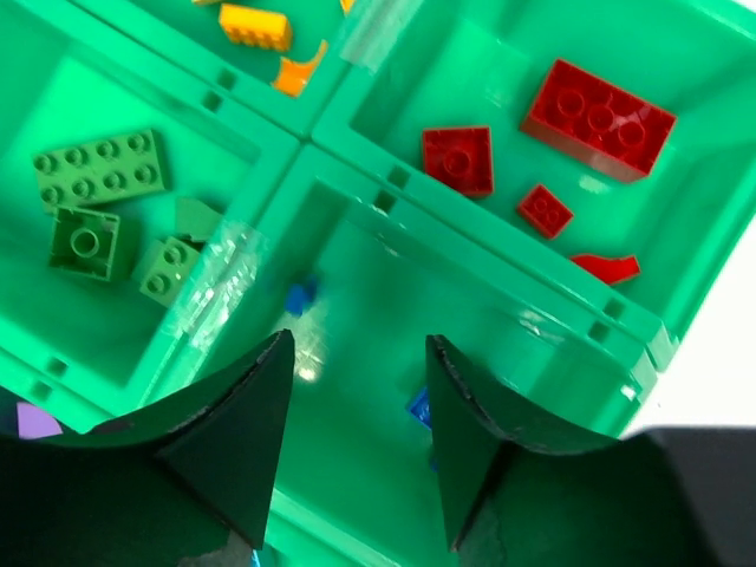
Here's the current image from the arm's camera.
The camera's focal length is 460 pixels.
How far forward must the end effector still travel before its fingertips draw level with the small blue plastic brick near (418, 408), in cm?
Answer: 1.5 centimetres
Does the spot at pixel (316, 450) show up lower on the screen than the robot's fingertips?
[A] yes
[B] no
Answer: [A]
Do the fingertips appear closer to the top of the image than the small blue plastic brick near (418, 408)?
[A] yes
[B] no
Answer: [A]
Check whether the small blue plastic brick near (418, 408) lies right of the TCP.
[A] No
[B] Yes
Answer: [B]
